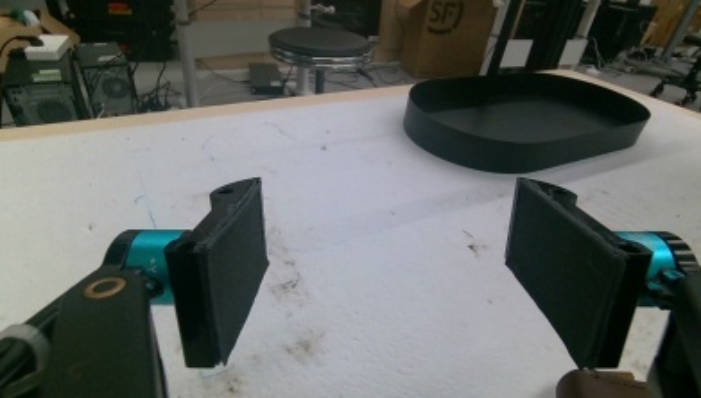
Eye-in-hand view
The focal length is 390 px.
how much behind pixel (660, 196) is pixel (648, 72)
Answer in cm. Number only.
Answer: 291.8
If I drew a straight line from pixel (648, 72) to pixel (660, 196), how long would it be (cm)? Number only.
Answer: 383.5
how far away is pixel (393, 60) from the camera in this shot
Answer in cm. Number only.
Answer: 292.7
20 cm: is pixel (436, 99) farther than that from the camera? (Y/N)
Answer: Y
depth of pixel (70, 312)
Answer in cm. Number only.
Answer: 6.1
What's the length of the vector from pixel (393, 60) to pixel (542, 81) (cm)? Number only.
Answer: 257.8
What distance separates pixel (542, 81) from the camera (cm)? Number only.
Answer: 50.9
In this picture, how far from the camera is pixel (429, 284) (cm)? Number only.
Answer: 22.0
